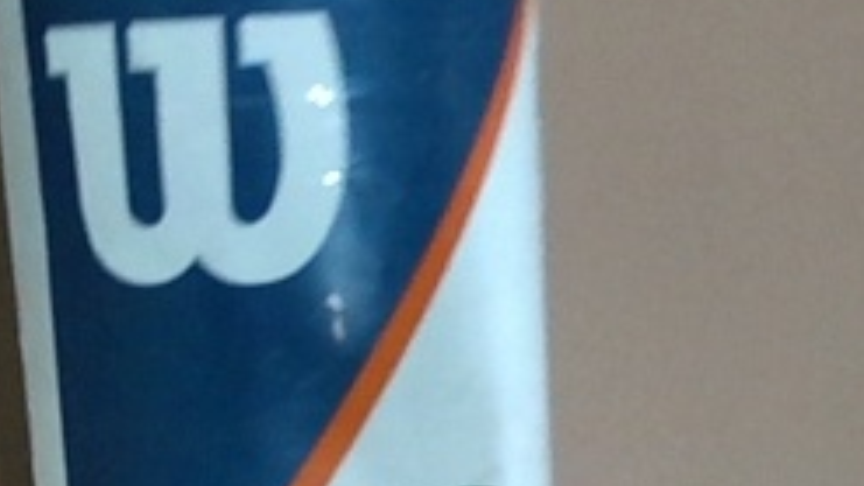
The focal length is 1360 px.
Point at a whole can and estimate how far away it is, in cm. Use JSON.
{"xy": [264, 26], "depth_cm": 15.0}
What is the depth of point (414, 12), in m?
0.154
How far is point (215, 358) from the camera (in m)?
0.157
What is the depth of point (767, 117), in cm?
26.1
